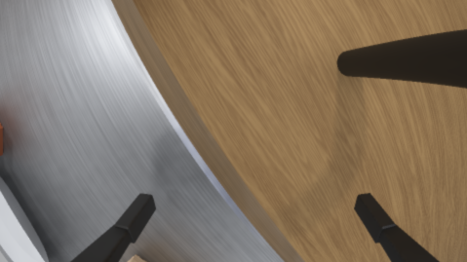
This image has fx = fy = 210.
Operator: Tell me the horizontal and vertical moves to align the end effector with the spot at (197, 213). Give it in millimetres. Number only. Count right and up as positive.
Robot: -25, -12
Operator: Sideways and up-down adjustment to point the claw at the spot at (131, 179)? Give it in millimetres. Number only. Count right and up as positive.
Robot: -55, +2
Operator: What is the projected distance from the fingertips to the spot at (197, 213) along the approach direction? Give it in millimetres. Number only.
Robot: 10
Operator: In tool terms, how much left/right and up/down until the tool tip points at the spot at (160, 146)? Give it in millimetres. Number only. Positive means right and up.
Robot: -37, +19
